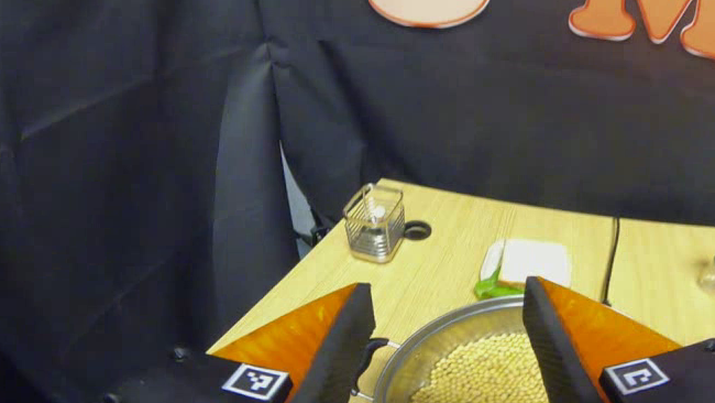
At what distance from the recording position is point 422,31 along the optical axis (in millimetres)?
538

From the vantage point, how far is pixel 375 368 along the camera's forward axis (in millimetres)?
426

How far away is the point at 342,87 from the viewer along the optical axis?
730 mm

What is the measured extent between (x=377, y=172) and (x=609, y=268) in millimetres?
595

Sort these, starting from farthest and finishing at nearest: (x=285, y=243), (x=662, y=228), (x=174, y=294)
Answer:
1. (x=285, y=243)
2. (x=174, y=294)
3. (x=662, y=228)

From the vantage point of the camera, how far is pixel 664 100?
38.1cm

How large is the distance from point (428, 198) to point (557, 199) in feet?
0.928

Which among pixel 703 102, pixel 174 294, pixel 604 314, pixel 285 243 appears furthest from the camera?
pixel 285 243

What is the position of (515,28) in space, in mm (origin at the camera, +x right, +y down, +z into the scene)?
(244, -309, 445)

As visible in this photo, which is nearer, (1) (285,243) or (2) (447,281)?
(2) (447,281)

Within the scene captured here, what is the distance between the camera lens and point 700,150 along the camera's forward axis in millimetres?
393

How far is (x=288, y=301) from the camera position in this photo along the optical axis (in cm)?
55.4

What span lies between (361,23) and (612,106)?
502 mm

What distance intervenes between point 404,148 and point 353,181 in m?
0.183

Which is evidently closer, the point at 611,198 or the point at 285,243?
the point at 611,198

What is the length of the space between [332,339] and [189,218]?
0.690 meters

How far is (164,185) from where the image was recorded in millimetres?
627

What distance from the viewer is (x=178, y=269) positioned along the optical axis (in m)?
0.711

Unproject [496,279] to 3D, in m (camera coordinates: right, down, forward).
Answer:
(0.209, 0.147, 0.509)

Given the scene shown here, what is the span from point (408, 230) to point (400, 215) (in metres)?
0.066

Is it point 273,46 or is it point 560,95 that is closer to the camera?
point 560,95

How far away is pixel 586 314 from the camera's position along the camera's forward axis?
0.097 meters

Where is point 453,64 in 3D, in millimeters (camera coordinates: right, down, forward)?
(166, -275, 555)
